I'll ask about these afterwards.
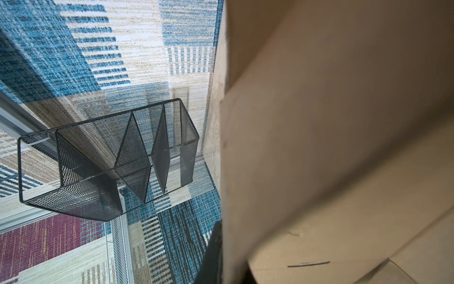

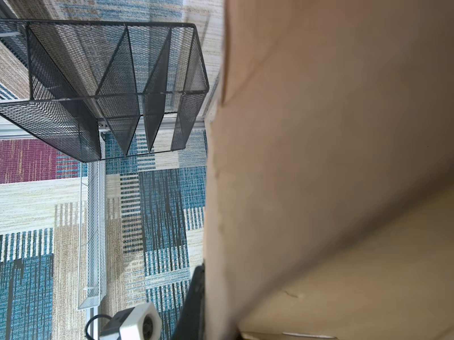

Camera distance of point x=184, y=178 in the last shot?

69.3 centimetres

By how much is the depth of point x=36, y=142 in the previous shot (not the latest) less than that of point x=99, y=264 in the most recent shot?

20.5 centimetres

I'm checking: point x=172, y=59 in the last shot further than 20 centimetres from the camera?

yes

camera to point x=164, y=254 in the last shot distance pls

62.0 centimetres

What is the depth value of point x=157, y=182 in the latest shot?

65.9 centimetres

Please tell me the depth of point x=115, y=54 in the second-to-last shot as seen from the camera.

31.4 centimetres

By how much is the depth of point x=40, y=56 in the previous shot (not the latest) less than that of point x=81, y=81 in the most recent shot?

16.2 centimetres

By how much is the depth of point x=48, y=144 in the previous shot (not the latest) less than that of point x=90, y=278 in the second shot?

18.0 centimetres

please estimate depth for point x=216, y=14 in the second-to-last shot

32.7 centimetres

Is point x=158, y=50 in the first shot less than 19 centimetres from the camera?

no

